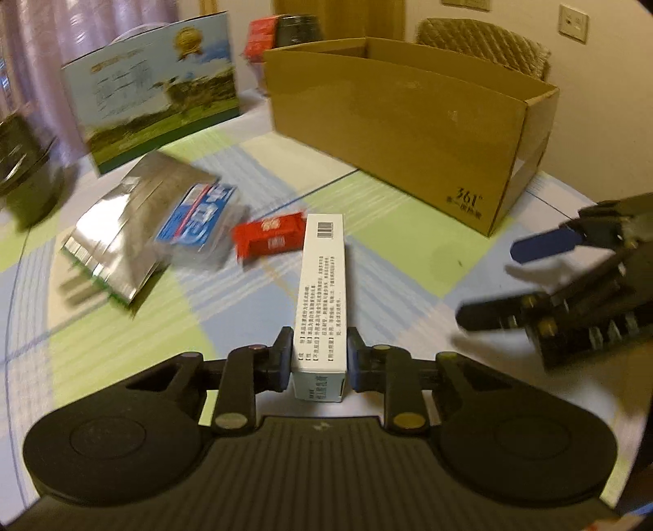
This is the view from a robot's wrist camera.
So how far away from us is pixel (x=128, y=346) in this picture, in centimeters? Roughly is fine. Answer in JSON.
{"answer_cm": 19}
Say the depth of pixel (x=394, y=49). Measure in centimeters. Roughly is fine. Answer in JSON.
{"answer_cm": 40}
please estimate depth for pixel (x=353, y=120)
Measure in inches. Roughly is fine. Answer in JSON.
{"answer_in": 12}
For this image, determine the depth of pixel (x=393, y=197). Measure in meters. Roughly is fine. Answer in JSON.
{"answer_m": 0.30}
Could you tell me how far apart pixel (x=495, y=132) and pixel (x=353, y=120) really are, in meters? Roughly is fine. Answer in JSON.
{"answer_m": 0.15}
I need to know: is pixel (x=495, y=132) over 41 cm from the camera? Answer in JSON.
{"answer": false}
